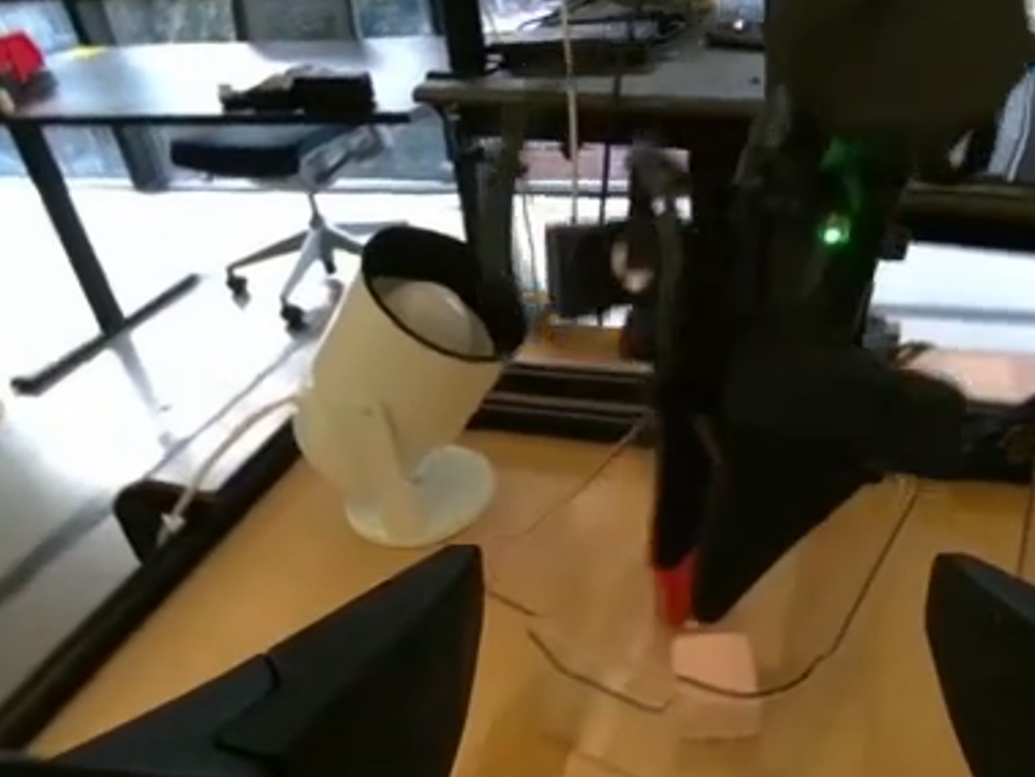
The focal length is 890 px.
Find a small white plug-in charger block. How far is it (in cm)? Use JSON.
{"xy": [716, 709], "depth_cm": 46.0}
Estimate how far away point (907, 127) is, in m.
0.221
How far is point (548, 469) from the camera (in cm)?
64.6
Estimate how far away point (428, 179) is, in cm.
335.2
